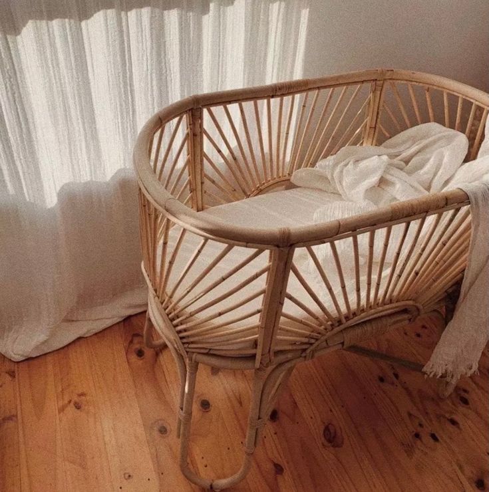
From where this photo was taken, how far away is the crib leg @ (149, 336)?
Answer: 191.3 centimeters
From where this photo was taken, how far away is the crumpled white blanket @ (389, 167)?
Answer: 181.6 centimeters
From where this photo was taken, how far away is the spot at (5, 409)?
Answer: 180.9 centimeters
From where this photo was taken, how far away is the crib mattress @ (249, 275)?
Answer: 164.2 centimeters
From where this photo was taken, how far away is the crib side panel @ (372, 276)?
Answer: 161.8 centimeters
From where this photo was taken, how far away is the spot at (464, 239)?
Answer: 157.6 centimeters
